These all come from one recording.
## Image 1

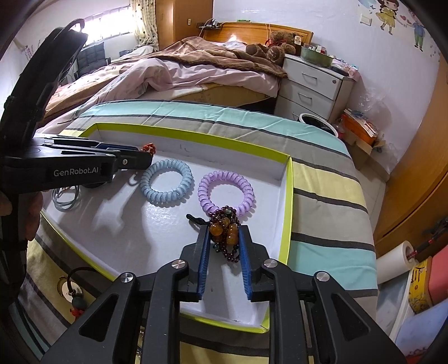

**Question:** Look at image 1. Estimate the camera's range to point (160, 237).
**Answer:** Looking through the camera, point (160, 237) is about 132mm away.

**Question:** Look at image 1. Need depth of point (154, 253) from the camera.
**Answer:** The range from the camera to point (154, 253) is 123mm.

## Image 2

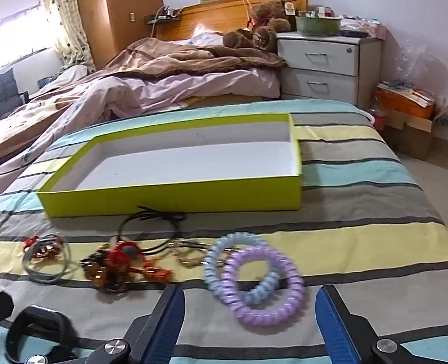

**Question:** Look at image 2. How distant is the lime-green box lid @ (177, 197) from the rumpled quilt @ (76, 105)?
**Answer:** The real-world distance between the rumpled quilt @ (76, 105) and the lime-green box lid @ (177, 197) is approximately 701mm.

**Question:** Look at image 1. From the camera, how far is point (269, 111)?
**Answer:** In camera coordinates, point (269, 111) has a depth of 1171mm.

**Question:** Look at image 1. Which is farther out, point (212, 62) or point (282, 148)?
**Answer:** Out of point (212, 62) and point (282, 148), the one further from the camera is point (212, 62).

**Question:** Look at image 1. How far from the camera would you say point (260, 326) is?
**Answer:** The distance between the lens and point (260, 326) is 70mm.

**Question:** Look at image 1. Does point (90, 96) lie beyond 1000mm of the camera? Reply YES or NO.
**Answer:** NO.

